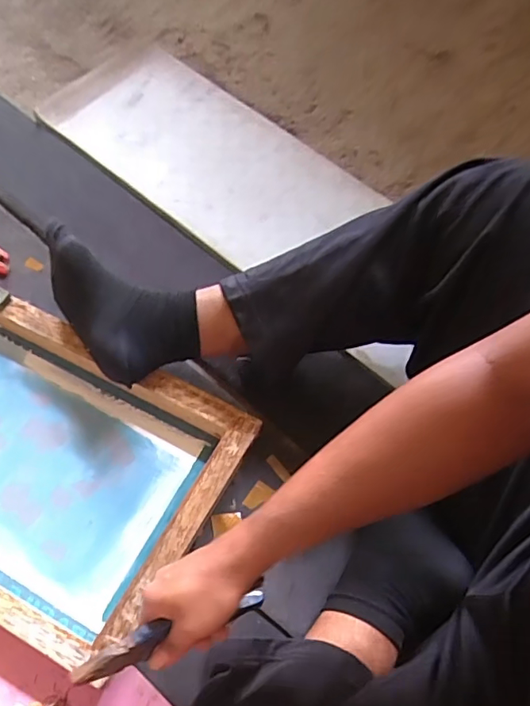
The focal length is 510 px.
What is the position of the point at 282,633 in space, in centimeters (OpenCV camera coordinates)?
(2.1, 32.4, 53.1)

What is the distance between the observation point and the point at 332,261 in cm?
63.9

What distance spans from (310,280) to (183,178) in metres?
0.365

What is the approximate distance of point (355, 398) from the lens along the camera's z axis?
711mm

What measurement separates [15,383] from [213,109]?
59.1 cm

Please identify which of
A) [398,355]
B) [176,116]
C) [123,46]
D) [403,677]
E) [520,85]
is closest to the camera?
[403,677]

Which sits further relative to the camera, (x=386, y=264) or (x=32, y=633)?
(x=386, y=264)

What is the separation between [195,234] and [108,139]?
0.780ft

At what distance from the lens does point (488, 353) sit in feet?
1.298

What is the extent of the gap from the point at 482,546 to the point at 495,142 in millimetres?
781

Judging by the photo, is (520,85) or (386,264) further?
(520,85)

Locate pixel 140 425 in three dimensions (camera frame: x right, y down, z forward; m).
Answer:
(-0.170, 0.102, 0.658)

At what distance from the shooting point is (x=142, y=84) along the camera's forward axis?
1002mm

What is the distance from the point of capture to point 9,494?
22.55 inches

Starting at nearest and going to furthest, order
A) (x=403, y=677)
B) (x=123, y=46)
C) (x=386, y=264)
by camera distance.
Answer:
1. (x=403, y=677)
2. (x=386, y=264)
3. (x=123, y=46)

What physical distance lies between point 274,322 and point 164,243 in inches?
12.63

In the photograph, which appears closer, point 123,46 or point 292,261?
point 292,261

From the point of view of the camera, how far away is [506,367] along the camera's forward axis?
1.249 ft

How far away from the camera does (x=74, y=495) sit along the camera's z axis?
58.5 centimetres

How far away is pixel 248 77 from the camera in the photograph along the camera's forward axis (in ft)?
3.579

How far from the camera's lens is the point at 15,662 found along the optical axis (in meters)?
0.461

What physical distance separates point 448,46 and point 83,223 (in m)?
0.744

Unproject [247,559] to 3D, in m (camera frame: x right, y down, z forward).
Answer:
(-0.015, 0.174, 0.395)
